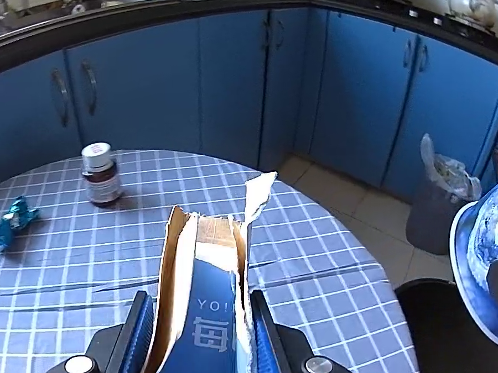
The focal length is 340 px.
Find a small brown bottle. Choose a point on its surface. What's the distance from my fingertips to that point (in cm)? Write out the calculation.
Where the fingertips would meet: at (198, 311), depth ≈ 13.1 cm
Small brown bottle: at (100, 167), depth ≈ 37.0 cm
Forward = object depth − fingertip depth = 37.0 − 13.1 = 23.9 cm
Right of the fingertips ≈ -11.1 cm
Down from the fingertips ≈ -9.7 cm
Straight-line distance = √(forward² + right² + down²) = √(23.9² + (-11.1)² + (-9.7)²) = 28.1 cm
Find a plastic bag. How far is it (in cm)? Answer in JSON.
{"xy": [450, 174], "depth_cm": 100.0}
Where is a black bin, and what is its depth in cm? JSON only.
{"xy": [466, 367], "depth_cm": 36.4}
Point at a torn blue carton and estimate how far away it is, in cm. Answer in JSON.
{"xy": [198, 372], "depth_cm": 9.2}
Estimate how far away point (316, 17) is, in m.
1.159
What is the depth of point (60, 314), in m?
0.289
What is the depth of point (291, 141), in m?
1.542
